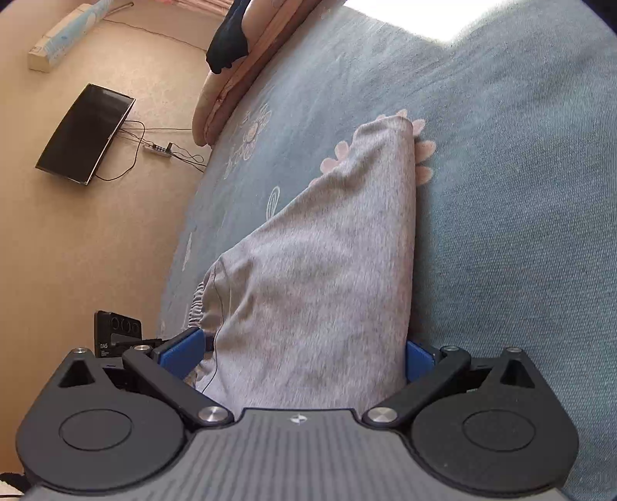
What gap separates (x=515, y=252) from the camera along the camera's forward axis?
104 millimetres

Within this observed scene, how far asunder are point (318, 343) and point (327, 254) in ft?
0.194

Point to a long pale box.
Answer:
(65,34)

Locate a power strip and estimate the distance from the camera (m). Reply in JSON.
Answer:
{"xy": [158, 148], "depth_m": 1.722}

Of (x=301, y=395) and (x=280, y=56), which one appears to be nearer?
(x=301, y=395)

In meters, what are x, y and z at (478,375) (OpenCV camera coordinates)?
(0.057, 0.035, 0.074)

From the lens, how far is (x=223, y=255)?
1.092 ft

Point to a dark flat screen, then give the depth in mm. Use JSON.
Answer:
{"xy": [87, 133], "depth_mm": 1364}

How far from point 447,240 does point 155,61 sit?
2702mm

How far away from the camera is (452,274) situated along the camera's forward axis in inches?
5.21

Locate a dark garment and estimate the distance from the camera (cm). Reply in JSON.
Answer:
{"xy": [226, 47], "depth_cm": 77.5}

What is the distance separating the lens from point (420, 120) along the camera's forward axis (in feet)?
0.590

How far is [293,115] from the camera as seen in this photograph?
413mm

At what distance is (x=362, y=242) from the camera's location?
0.555ft

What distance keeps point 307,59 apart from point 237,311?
497 millimetres

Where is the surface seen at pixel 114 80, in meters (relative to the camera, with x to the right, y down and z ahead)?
(-1.458, -1.454, 1.554)

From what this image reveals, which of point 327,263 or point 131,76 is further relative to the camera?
point 131,76

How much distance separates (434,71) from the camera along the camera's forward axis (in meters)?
0.176

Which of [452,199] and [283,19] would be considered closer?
[452,199]

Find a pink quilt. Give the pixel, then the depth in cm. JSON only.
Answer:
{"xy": [231, 78], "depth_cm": 95.7}

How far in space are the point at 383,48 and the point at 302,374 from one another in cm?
34.0

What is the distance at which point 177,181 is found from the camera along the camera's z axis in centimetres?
180.0
